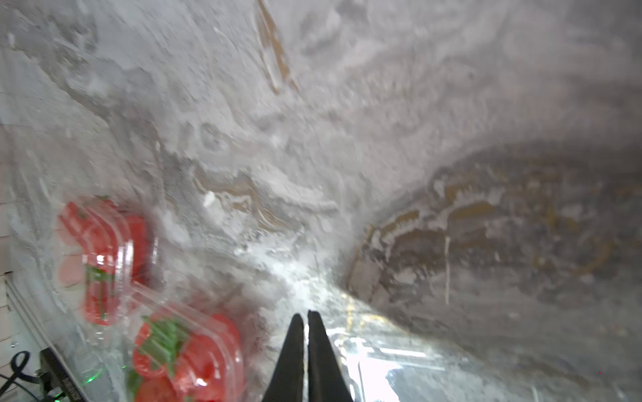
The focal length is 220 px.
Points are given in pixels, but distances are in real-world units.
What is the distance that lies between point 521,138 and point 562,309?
56 mm

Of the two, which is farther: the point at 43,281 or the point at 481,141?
the point at 43,281

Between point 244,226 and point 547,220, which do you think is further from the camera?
point 244,226

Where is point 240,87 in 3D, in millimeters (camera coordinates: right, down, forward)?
(-39, -59, 128)

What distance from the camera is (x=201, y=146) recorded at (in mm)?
147

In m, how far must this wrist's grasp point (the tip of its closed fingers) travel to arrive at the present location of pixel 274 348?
0.06

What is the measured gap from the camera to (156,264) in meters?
0.19

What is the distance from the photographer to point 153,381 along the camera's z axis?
133 mm

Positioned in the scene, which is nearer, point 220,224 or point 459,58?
point 459,58

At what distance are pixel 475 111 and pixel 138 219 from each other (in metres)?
0.23

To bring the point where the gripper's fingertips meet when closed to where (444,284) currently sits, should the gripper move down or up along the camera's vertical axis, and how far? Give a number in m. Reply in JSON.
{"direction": "up", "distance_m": 0.018}

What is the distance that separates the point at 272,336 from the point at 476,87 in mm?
153

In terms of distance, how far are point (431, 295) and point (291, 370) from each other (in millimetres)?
64

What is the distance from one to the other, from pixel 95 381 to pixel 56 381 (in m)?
0.11

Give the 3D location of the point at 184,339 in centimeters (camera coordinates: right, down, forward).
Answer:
(-7.0, 7.5, 12.7)

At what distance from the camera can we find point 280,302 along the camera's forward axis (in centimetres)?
13.2

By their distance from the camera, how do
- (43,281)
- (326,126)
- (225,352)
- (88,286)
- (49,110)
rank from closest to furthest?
1. (326,126)
2. (225,352)
3. (88,286)
4. (49,110)
5. (43,281)

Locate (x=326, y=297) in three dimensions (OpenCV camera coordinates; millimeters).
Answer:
(9, 48, 117)

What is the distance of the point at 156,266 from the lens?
187 mm

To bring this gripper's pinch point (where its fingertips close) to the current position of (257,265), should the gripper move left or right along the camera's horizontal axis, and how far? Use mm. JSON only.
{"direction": "left", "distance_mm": 31}

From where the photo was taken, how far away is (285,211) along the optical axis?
12.3cm

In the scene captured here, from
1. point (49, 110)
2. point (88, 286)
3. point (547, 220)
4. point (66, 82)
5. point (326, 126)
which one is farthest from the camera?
point (49, 110)

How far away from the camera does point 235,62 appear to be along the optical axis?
127 millimetres

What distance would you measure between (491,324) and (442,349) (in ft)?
0.07

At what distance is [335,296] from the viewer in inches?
4.52

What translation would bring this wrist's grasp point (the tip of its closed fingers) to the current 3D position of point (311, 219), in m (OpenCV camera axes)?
(0.001, -0.040, 0.021)

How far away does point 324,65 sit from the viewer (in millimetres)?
104
